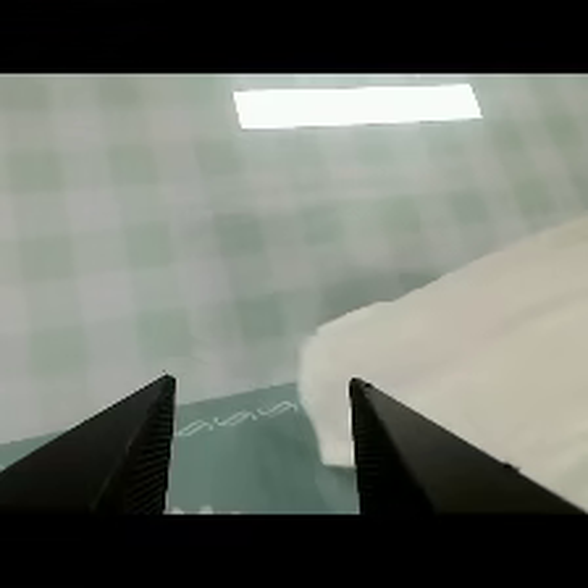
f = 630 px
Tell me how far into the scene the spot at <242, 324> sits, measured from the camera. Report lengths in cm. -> 50.6 centimeters
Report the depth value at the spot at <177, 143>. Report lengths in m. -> 0.551 meters
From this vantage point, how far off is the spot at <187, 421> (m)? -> 0.467 meters
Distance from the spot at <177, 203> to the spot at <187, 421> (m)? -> 0.183 meters
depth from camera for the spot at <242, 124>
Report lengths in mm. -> 577 millimeters
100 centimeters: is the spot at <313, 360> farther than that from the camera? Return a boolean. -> False
